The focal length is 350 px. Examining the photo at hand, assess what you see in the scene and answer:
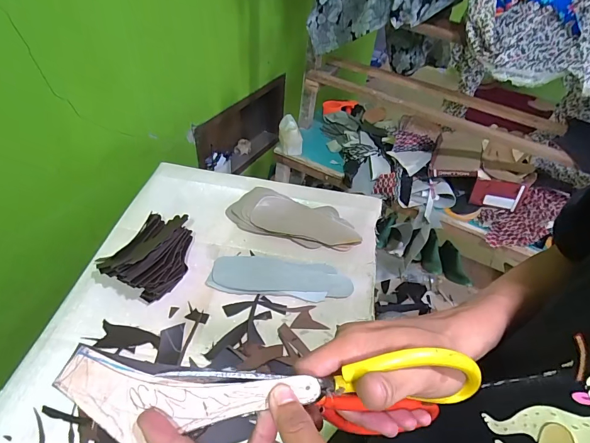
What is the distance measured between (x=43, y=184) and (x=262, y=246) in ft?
2.16

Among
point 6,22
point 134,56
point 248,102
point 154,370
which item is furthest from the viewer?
point 248,102

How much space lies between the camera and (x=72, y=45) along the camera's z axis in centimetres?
127.2

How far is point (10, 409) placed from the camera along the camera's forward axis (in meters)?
0.54

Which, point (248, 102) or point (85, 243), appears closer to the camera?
point (85, 243)

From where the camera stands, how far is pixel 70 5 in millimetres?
1164

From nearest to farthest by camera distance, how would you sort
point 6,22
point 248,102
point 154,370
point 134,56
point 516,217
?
point 154,370
point 6,22
point 516,217
point 134,56
point 248,102

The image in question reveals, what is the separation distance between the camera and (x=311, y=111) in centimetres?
130.4

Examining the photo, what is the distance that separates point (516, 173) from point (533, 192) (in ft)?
0.27

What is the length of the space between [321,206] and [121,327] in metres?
0.51

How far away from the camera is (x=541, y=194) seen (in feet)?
3.52

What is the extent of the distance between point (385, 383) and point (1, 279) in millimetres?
1205

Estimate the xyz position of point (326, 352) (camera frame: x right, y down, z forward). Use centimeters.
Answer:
(2.2, 9.4, 25.2)

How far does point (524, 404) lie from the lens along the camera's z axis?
0.723 ft

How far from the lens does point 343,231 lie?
2.758ft

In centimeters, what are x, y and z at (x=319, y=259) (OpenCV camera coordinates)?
(5.6, 8.6, 79.5)

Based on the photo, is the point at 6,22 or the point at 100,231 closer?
the point at 6,22

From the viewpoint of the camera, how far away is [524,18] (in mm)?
791

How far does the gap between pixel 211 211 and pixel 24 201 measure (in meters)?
0.55

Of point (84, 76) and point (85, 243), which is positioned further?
point (84, 76)

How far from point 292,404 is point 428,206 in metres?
1.00

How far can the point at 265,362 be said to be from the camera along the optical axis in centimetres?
62.4

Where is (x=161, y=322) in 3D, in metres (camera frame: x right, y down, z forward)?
(-0.251, 0.190, 0.664)
